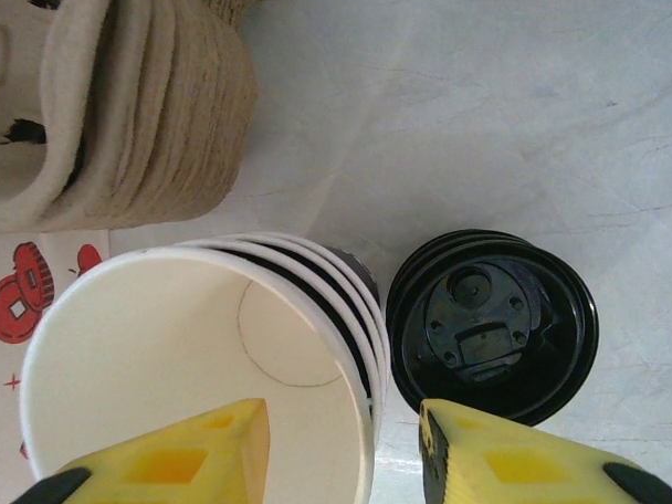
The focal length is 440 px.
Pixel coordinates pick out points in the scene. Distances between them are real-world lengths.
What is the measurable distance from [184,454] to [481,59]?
23.9cm

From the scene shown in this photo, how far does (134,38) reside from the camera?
0.124m

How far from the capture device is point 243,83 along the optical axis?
0.200 meters

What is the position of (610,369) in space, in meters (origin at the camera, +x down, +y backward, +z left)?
(0.065, -0.236, -0.151)

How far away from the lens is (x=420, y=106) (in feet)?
0.797

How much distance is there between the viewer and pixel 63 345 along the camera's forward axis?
11.1cm

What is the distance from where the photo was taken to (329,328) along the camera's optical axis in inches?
3.80

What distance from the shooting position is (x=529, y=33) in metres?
0.230

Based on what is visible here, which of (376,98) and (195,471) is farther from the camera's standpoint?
(376,98)

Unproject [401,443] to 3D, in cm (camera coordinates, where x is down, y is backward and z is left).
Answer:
(11.6, -26.0, -4.0)

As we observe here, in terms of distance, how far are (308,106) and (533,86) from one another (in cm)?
12.3

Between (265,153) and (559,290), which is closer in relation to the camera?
(559,290)

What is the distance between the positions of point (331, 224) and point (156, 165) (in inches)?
4.74

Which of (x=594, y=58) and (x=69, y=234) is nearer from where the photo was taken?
(x=594, y=58)

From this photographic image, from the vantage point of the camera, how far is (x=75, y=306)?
10.7 centimetres

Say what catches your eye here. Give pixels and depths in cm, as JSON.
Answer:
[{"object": "lids", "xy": [491, 323], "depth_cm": 20.1}]

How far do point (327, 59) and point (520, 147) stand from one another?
4.67 inches

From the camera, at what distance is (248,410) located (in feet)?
0.270
